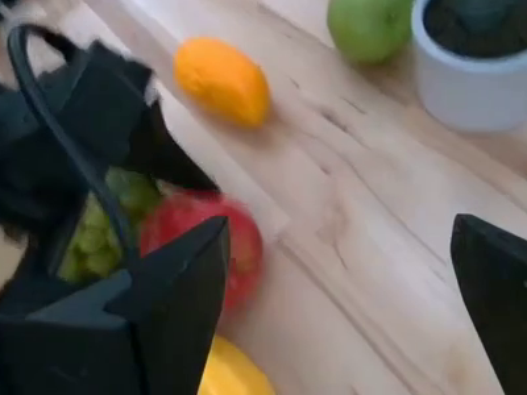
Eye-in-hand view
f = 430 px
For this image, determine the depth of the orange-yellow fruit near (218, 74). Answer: around 339 mm
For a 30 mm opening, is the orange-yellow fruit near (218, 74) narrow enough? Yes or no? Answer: no
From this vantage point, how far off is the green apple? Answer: around 315 mm
